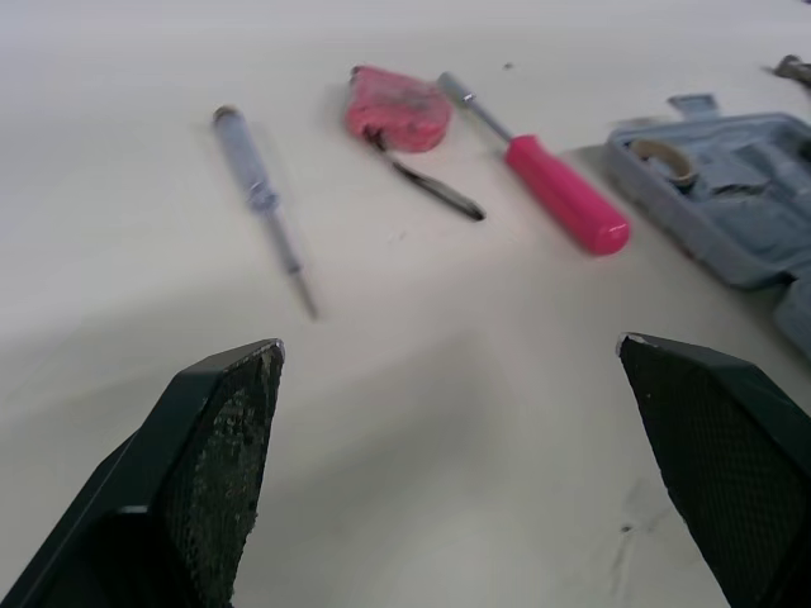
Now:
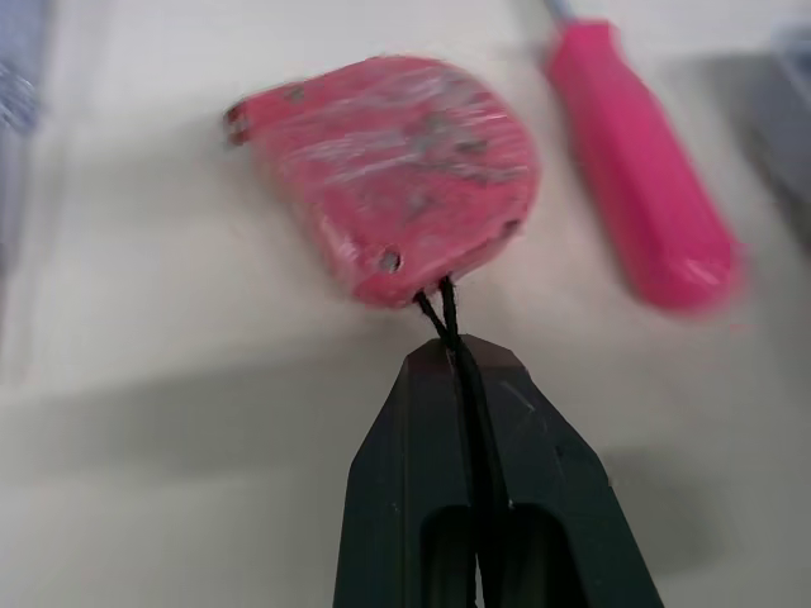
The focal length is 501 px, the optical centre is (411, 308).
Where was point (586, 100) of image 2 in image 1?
[534, 169]
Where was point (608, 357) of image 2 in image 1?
[586, 277]
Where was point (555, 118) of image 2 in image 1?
[519, 180]
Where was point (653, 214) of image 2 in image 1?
[585, 211]
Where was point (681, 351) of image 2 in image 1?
[617, 271]
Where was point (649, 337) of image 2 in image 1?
[601, 267]
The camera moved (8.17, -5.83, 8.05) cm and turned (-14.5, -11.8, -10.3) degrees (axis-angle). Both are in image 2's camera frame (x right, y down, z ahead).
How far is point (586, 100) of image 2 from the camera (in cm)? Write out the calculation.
In image 1: (534, 169)
Lens distortion: small
Corrected for the turn = (534, 169) rotated by (14.5, 11.8, 10.3) degrees = (714, 40)
Parallax in x = 714 − 586 = 128 px
Pixels from centre = 714 − 411 = 303 px
Depth = (focal length × move right − pixels from centre × move ahead) ÷ parallax = (501 × 8.17 − 303 × 8.05) ÷ 128 = (4093.17 − 2439.15) ÷ 128 = 1654.02 ÷ 128 = 12.9 cm
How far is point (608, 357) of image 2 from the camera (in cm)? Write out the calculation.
In image 1: (586, 277)
Lens distortion: small
Corrected for the turn = (586, 277) rotated by (14.5, 11.8, 10.3) degrees = (739, 183)
Parallax in y = 183 − 357 = -174 px
Pixels from centre = 183 − 308 = -125 px
Depth = (focal length × move down − pixels from centre × move ahead) ÷ parallax = (501 × (-5.83) − (-125) × 8.05) ÷ (-174) = (-2920.83 − (-1006.25)) ÷ (-174) = -1914.58 ÷ (-174) = 11.0 cm
